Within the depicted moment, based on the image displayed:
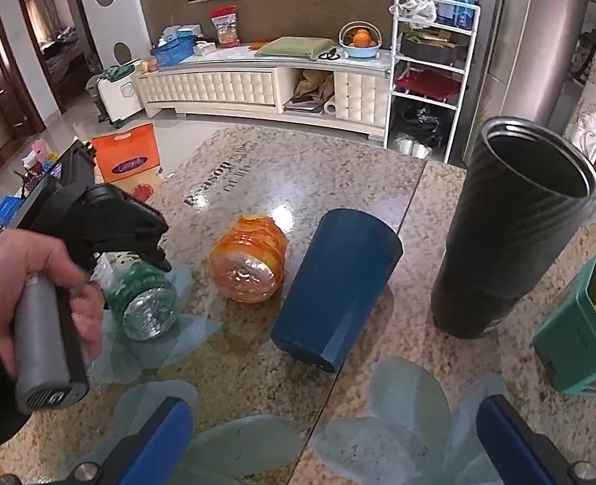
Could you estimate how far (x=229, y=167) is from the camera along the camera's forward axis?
0.45 metres

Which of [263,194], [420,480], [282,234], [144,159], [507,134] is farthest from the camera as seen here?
[144,159]

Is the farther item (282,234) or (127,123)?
(127,123)

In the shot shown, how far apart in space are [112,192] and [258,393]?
7.45 inches

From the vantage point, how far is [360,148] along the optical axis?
0.44 m

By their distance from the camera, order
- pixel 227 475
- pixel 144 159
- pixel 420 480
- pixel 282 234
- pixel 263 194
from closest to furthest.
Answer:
pixel 420 480 → pixel 227 475 → pixel 282 234 → pixel 263 194 → pixel 144 159

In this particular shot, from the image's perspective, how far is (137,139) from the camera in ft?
2.47

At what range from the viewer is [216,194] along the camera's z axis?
41.4 centimetres

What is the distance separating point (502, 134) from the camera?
0.547ft

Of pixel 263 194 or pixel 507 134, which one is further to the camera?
pixel 263 194

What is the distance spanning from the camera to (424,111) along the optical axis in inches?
57.47

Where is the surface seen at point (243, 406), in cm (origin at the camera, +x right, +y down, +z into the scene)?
(-4.6, 12.8, 24.7)

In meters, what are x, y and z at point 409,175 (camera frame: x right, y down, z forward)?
(0.134, -0.085, 0.399)

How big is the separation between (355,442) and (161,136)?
7.276 ft

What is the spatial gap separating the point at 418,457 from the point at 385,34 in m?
1.81

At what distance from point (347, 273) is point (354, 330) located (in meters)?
0.04

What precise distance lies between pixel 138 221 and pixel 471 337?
0.28 metres

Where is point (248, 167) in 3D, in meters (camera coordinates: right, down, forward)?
(-0.066, -0.101, 0.443)

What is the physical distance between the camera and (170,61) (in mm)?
1838

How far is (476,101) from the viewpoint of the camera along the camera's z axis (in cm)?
125.8

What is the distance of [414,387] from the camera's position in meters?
0.24

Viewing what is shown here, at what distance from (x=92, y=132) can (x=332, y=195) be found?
2826 mm

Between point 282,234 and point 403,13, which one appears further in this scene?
point 403,13
